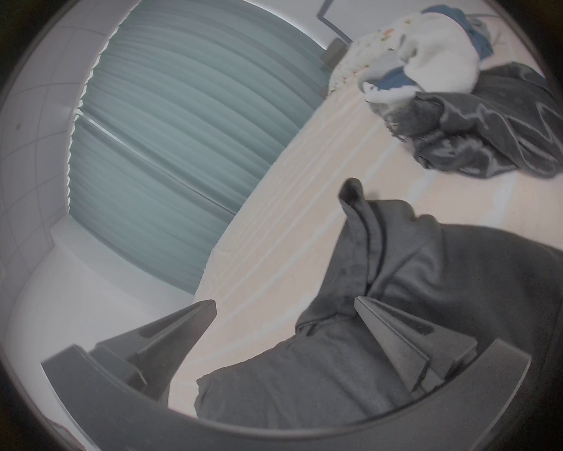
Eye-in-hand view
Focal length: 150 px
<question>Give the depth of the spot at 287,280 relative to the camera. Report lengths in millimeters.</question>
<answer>210 mm.</answer>
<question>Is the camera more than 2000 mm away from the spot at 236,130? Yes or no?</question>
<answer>No.</answer>
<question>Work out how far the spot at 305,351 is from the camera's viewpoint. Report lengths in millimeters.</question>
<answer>115 mm.</answer>
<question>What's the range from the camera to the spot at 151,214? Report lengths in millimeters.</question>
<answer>1348 mm.</answer>
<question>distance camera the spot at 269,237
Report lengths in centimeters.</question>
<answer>34.5 cm.</answer>
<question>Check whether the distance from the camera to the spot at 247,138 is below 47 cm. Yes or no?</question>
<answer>No.</answer>
